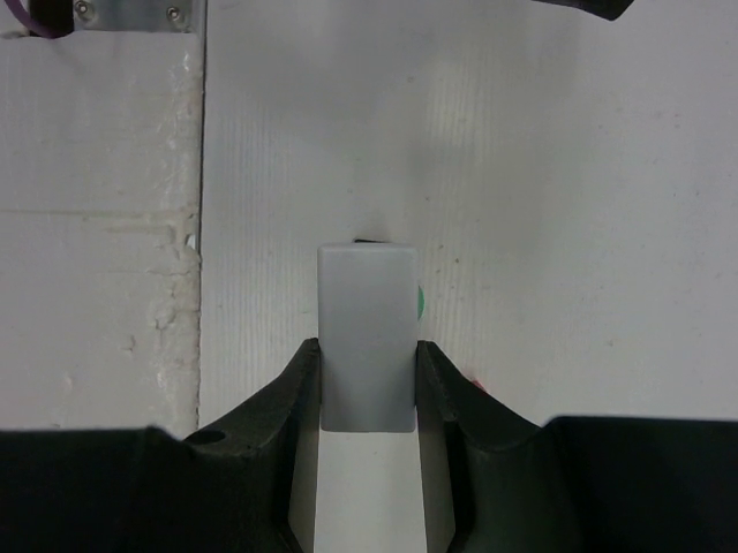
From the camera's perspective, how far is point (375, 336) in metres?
0.14

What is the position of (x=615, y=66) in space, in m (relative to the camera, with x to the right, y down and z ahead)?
(0.176, -0.161, 0.332)

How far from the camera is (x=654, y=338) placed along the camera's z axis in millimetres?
342

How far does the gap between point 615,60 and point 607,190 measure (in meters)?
0.10

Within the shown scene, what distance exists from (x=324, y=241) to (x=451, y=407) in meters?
0.25

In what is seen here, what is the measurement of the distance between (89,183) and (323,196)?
16.5 cm

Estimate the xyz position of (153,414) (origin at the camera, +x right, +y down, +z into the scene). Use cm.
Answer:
(-16.2, 9.4, 32.4)

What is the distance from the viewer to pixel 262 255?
1.073ft

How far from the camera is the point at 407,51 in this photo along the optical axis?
326 mm

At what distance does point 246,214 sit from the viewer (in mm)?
325

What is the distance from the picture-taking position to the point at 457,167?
331mm

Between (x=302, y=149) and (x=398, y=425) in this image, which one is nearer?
(x=398, y=425)

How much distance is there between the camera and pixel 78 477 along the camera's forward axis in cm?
3.2

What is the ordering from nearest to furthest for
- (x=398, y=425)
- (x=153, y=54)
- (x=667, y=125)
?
(x=398, y=425)
(x=153, y=54)
(x=667, y=125)

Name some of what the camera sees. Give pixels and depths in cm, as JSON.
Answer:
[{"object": "pale grey rectangular wooden block", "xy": [367, 288], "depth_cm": 13.6}]

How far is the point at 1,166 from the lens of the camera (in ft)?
1.04

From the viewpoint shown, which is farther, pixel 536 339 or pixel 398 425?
pixel 536 339

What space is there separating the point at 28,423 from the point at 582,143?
0.45 meters
